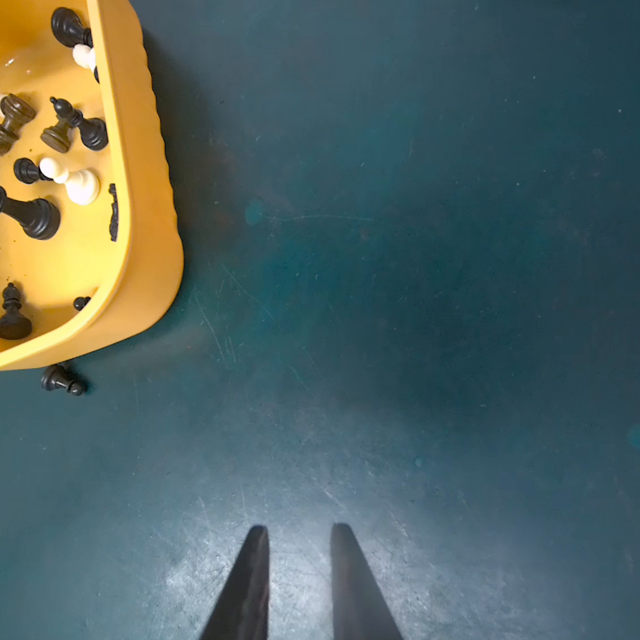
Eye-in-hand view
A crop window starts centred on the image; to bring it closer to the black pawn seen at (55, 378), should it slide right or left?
left

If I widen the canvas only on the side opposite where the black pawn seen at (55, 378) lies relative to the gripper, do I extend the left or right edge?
right

